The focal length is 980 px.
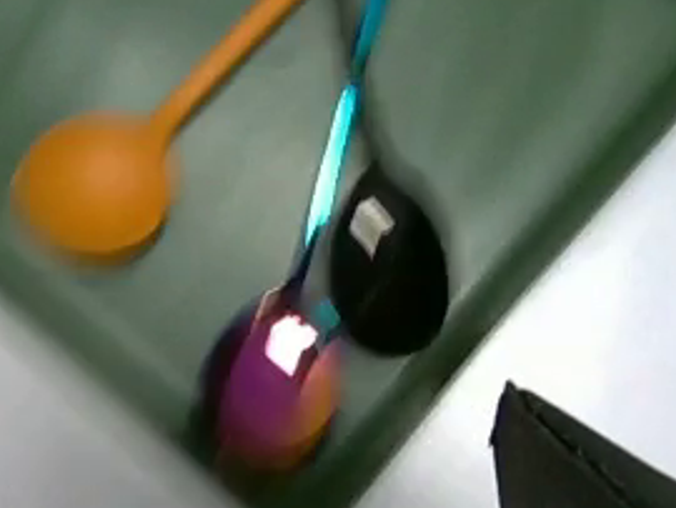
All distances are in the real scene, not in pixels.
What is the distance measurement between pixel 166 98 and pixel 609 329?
0.146m

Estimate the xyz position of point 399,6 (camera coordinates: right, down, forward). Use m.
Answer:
(0.018, -0.073, 0.294)

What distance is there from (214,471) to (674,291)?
0.472 ft

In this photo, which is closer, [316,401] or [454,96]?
[316,401]

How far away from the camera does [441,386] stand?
0.268 metres

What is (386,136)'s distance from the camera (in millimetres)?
290

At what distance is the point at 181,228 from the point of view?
0.285 meters

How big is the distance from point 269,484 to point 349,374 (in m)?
0.039

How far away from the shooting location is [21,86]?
11.28 inches

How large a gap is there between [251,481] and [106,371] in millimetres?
53

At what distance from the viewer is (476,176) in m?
0.290

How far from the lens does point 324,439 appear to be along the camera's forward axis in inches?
10.88

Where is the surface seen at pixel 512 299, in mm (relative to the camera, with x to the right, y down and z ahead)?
(47, 12, 269)

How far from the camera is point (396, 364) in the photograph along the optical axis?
0.283m

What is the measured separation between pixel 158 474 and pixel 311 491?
0.045 metres

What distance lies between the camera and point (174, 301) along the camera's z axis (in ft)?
0.929

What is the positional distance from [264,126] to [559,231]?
89 millimetres

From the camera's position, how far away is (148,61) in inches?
11.38

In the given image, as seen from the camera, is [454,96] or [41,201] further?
[454,96]

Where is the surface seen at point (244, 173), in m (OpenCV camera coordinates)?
(-0.028, -0.023, 0.287)
